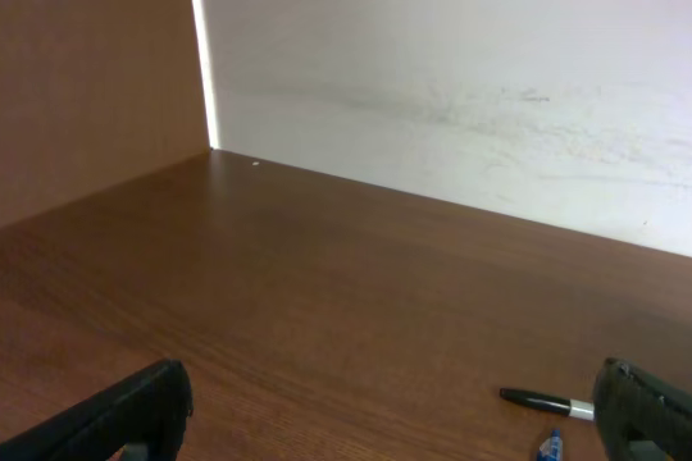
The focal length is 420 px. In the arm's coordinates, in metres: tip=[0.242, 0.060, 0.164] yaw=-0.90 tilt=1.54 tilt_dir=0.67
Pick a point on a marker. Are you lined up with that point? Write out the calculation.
Marker: at (568, 407)
Spot straight below the gripper: below the image
Gap right in the image ≈ 0.147 m
Gap up in the image ≈ 0.141 m
Image right, in the arm's axes = (cos(yaw), sin(yaw)) = (cos(-0.90), sin(-0.90)) = (0.622, -0.783)
Image up, in the arm's axes = (-sin(yaw), cos(yaw)) = (0.783, 0.622)
Move = gap right * image right + gap up * image up = 0.147 * (0.622, -0.783) + 0.141 * (0.783, 0.622) = (0.202, -0.027) m
Target = tip + move = (0.242, 0.060) + (0.202, -0.027) = (0.444, 0.033) m
Length of the move = sqrt(0.202^2 + (-0.027)^2) = 0.204 m
Lined up (within 0.02 m)? 0.204 >= 0.02, so no
